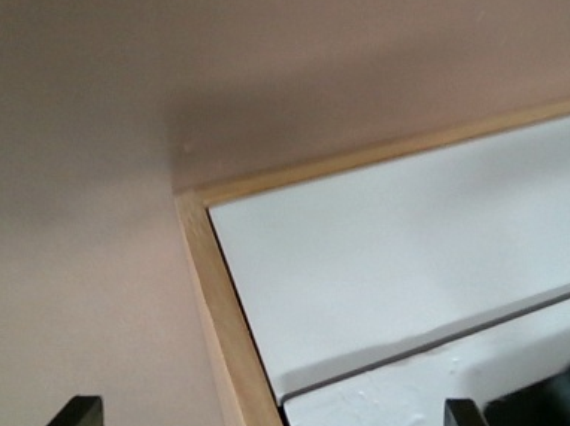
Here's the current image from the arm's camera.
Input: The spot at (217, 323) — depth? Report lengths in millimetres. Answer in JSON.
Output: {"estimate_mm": 224}
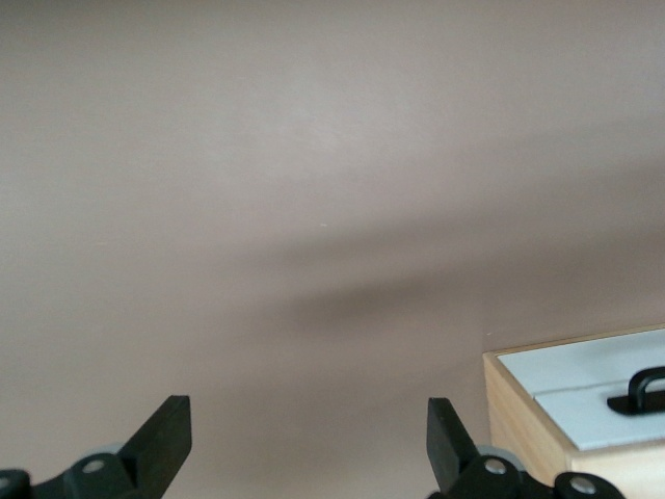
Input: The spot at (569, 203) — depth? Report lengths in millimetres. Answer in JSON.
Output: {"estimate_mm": 483}
